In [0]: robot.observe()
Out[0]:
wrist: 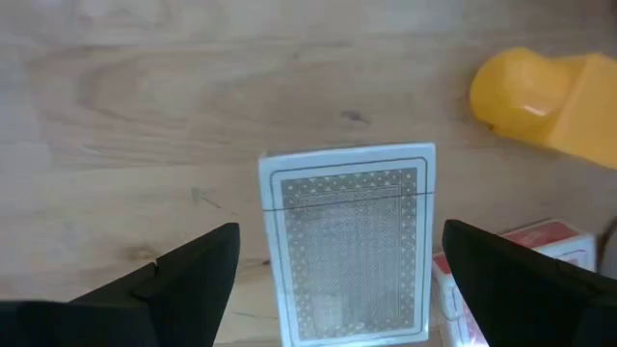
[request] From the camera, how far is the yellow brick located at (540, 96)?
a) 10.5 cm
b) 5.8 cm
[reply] a) 10.5 cm
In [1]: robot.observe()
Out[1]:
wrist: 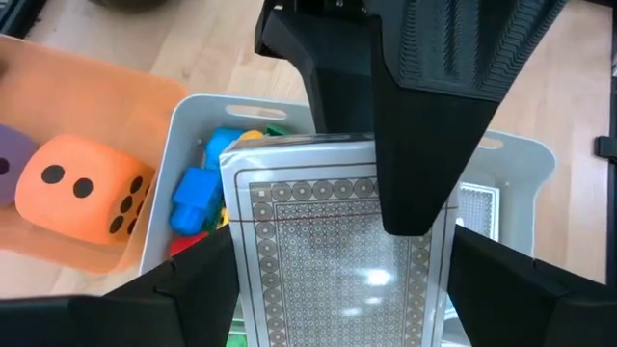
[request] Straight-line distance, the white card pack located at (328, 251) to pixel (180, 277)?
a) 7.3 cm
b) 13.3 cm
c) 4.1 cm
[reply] c) 4.1 cm
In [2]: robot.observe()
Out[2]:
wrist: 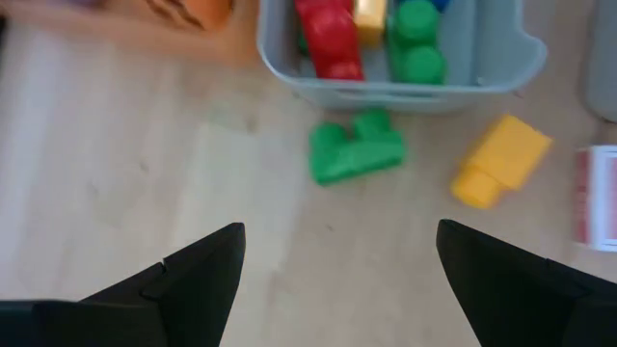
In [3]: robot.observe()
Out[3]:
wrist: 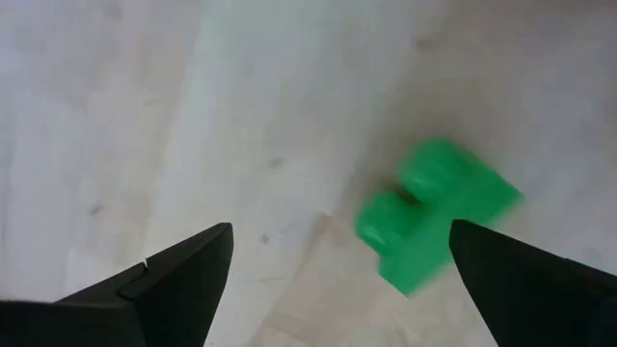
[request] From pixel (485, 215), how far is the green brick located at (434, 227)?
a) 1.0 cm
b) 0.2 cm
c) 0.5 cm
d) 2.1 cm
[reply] d) 2.1 cm
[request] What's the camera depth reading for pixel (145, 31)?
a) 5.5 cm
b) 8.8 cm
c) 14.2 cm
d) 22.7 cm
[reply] c) 14.2 cm
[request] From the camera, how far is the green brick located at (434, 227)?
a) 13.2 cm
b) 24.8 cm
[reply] a) 13.2 cm
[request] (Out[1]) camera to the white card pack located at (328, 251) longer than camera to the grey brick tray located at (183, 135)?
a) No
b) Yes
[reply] a) No
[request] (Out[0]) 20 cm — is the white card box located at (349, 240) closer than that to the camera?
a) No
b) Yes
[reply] b) Yes
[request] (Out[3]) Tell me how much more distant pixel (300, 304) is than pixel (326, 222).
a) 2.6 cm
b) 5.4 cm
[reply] a) 2.6 cm
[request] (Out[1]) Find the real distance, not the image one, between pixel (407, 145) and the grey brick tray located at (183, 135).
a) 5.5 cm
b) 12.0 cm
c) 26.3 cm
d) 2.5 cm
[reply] c) 26.3 cm
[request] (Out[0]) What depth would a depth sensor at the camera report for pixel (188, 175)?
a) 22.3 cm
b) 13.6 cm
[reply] b) 13.6 cm
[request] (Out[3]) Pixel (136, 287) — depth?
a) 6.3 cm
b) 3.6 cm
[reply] a) 6.3 cm
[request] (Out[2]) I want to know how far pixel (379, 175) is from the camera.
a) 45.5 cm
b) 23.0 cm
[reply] b) 23.0 cm
